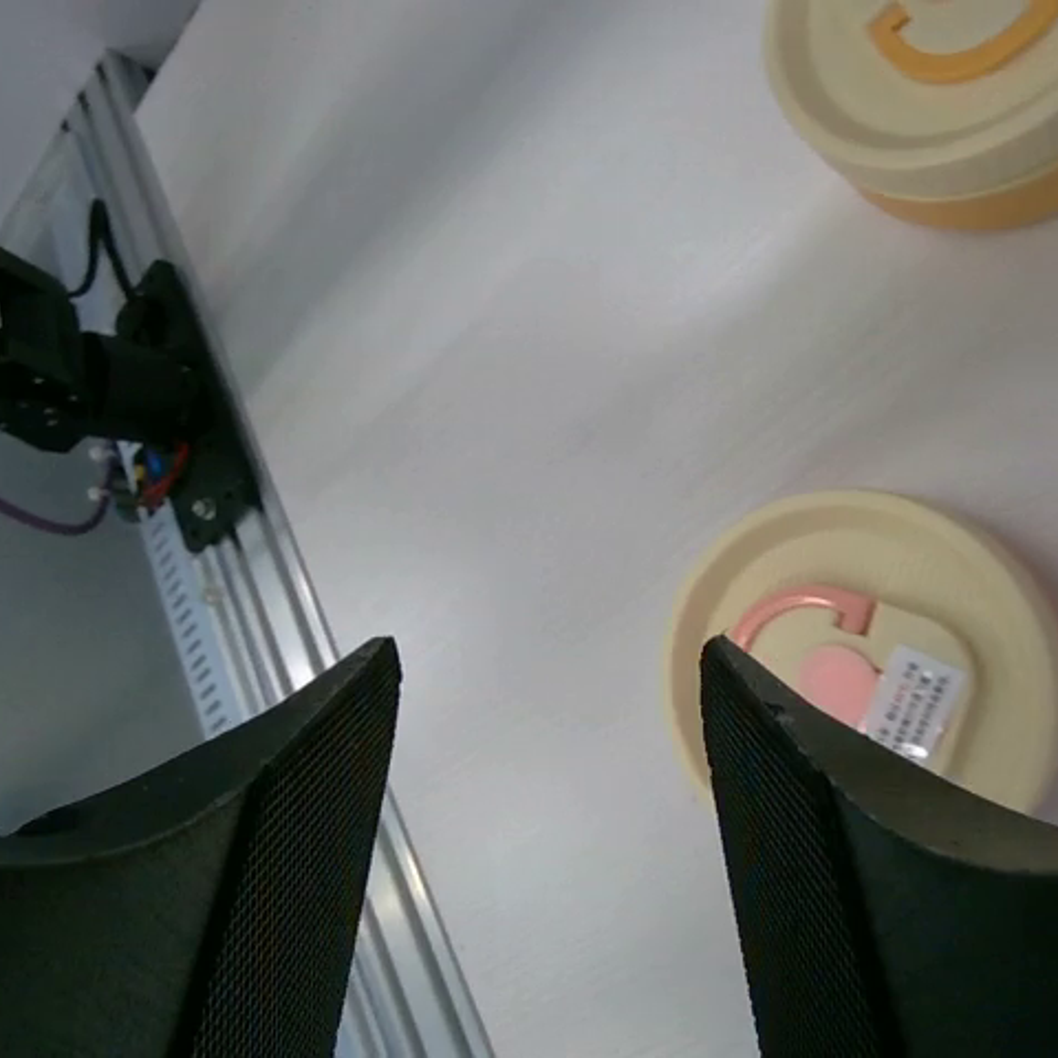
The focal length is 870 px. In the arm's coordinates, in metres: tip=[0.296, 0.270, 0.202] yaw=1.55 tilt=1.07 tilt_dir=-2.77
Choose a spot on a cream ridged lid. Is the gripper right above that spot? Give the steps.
Cream ridged lid: at (926, 98)
Where the gripper would land: (796, 634)
Offset right in the picture ≈ 0.042 m
Offset up in the picture ≈ 0.152 m
Picture right, in the arm's axes = (cos(yaw), sin(yaw)) = (cos(1.55), sin(1.55)) = (0.021, 1.000)
Picture up, in the arm's axes = (-sin(yaw), cos(yaw)) = (-1.000, 0.021)
Move = offset right × picture right + offset up × picture up = 0.042 × (0.021, 1.000) + 0.152 × (-1.000, 0.021) = (-0.151, 0.045) m
New position = tip + move = (0.296, 0.270) + (-0.151, 0.045) = (0.145, 0.315) m
Length of the move = √((-0.151)² + 0.045²) = 0.158 m
Lined up (within 0.02 m)? 0.158 ≥ 0.02, so no
